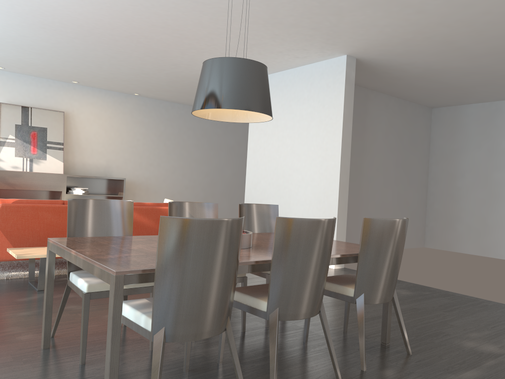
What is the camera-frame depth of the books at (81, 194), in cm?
921.8
